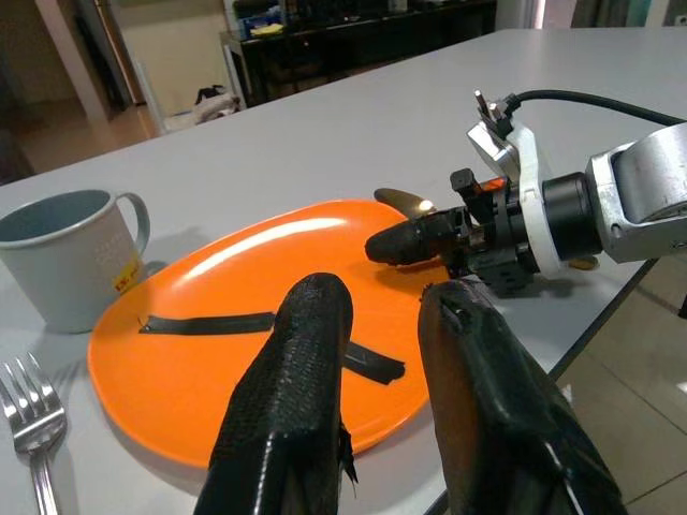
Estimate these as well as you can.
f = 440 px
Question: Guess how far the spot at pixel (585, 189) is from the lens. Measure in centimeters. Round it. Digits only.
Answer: 23

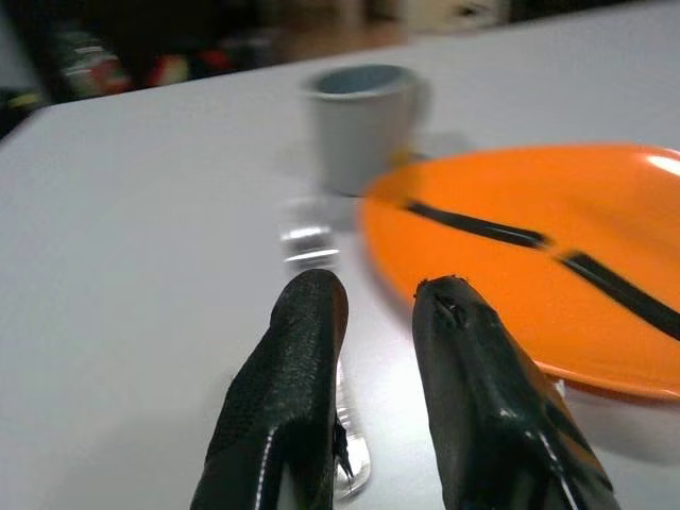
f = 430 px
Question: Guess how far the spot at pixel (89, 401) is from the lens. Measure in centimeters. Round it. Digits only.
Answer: 22

